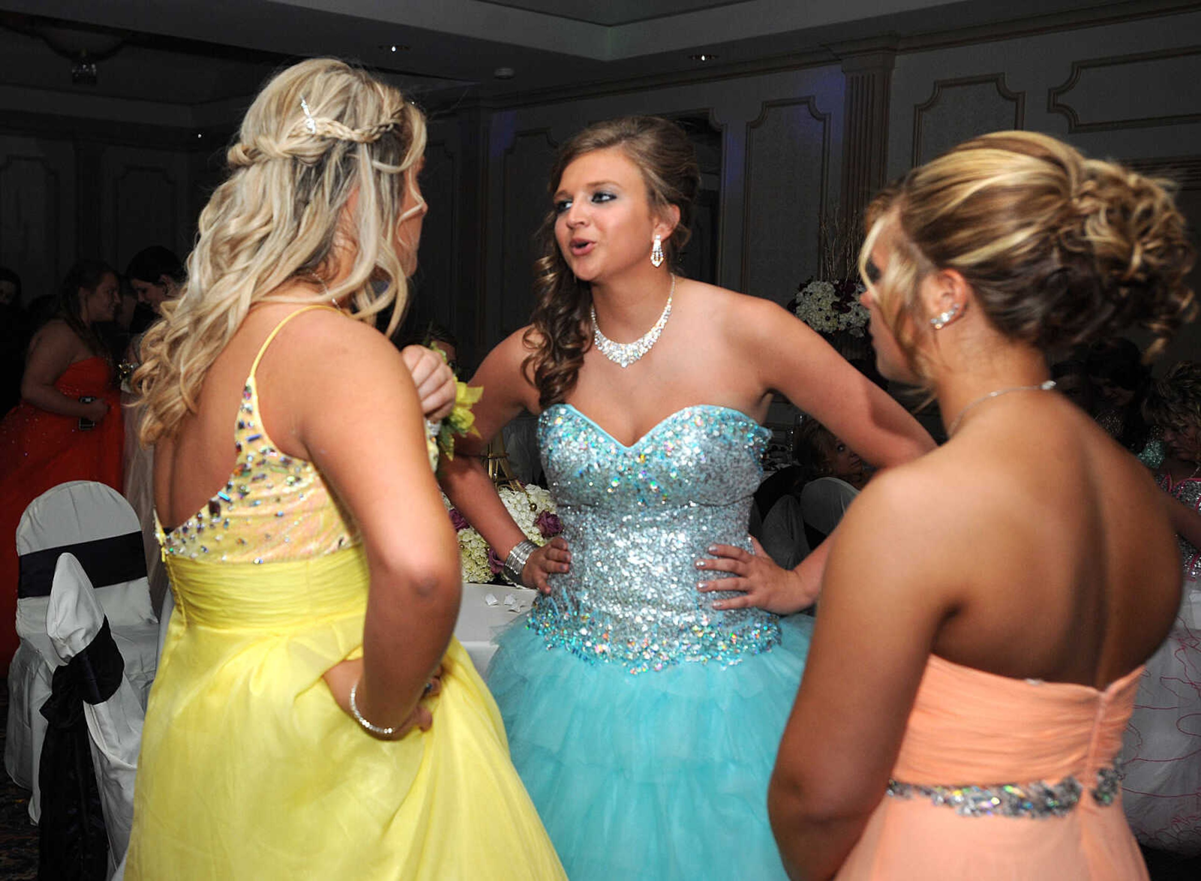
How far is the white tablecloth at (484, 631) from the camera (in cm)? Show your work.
Edges: (533, 590), (479, 673)
Physical span ≈ 25.6 cm
Span in the image = √((533 − 479)² + (673 − 590)²) = 99 px
Focal length ≈ 1150 px
Distance = focal length × physical span / span in the image = 1150 × 25.6 / 99 = 297.4 cm
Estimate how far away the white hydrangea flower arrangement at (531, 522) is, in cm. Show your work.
Edges: (459, 544), (559, 518)
Physical span ≈ 30.1 cm
Span in the image = √((559 − 459)² + (544 − 518)²) = 103 px
Distance = focal length × physical span / span in the image = 1150 × 30.1 / 103 = 336.1 cm
